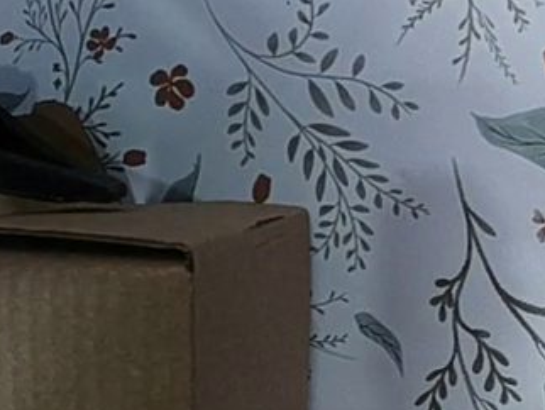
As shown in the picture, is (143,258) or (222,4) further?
(222,4)

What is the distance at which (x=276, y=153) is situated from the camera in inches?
7.40

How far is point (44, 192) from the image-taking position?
129 mm

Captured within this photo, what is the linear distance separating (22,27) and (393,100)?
5.96 inches

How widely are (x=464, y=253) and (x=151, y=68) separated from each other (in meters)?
0.123

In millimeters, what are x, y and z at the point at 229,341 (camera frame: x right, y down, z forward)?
(-8, 25, 106)

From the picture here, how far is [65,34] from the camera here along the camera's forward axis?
0.210 meters

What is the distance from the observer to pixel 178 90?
7.75 inches

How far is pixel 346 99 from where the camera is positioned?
7.08 inches

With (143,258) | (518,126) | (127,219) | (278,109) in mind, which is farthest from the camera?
(278,109)

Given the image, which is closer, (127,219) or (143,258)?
(143,258)

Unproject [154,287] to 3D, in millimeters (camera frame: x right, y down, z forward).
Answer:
(-18, 13, 88)

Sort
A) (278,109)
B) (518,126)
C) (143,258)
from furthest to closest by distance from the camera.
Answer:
1. (278,109)
2. (518,126)
3. (143,258)

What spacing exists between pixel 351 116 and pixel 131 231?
98 millimetres

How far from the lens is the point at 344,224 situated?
0.183m

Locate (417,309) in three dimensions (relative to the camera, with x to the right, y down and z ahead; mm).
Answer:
(46, 32, 178)

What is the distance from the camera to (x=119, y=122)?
205mm

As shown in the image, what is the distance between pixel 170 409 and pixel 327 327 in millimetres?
104

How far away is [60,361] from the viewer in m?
0.089

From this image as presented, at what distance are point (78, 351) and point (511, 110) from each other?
13.9cm

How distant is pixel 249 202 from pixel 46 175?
76mm

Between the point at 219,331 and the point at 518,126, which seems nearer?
the point at 219,331

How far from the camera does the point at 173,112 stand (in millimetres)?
198
